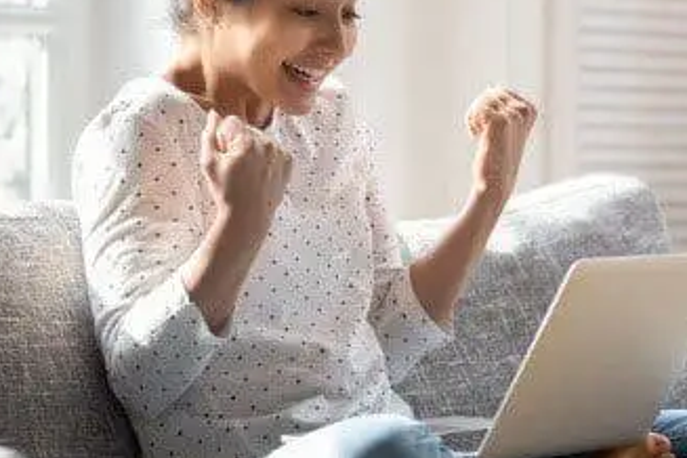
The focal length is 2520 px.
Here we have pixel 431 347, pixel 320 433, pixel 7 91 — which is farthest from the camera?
pixel 7 91

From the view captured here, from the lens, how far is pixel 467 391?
3.10 metres

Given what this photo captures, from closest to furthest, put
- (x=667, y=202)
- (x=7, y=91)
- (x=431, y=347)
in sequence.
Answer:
(x=431, y=347), (x=7, y=91), (x=667, y=202)

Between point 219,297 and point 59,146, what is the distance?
52.3 inches

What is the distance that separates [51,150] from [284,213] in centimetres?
103

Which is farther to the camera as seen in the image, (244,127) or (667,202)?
(667,202)

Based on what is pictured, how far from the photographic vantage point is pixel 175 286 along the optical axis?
2.51m

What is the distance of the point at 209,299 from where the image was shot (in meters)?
2.49

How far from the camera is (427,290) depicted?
9.76ft

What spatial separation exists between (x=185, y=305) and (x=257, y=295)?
0.82 feet

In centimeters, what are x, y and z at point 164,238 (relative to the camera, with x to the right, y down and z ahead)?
(-19, 1, 262)

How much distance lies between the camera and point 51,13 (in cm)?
376

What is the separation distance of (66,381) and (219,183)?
338 millimetres

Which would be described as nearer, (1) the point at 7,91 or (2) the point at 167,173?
(2) the point at 167,173

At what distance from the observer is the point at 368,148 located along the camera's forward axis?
2995 mm

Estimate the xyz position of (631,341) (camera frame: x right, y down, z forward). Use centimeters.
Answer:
(30, 12, 262)

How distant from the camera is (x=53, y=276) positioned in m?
2.75

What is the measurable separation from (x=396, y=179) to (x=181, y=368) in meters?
1.51

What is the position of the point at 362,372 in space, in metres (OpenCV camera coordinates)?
(0.02, 0.16, 2.82)

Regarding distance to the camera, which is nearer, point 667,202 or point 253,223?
point 253,223

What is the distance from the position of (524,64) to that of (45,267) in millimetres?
1519

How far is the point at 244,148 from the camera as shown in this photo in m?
2.47

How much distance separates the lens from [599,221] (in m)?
3.37
